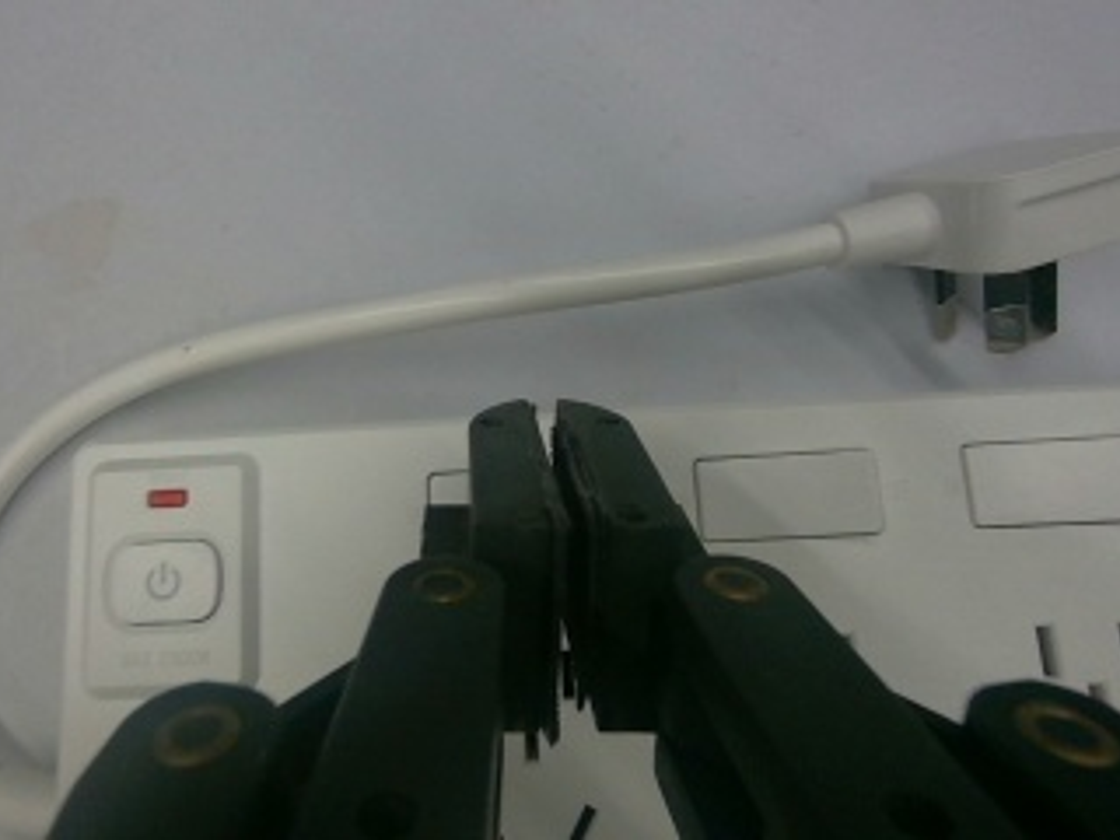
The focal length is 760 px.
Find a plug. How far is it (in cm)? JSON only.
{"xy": [1041, 201], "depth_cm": 11.9}
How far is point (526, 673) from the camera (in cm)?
7.7
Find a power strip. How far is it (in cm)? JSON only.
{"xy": [988, 526], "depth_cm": 12.2}
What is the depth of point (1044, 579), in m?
0.12
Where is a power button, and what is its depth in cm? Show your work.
Position in the image: (162, 586)
Endpoints: (110, 582), (218, 582)
Span in the image = 218 - 110 = 108 px
Actual span ≈ 1.8 cm
Depth = focal length * actual span / span in the image = 760 * 1.8 / 108 = 12.7 cm
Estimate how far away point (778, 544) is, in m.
0.12
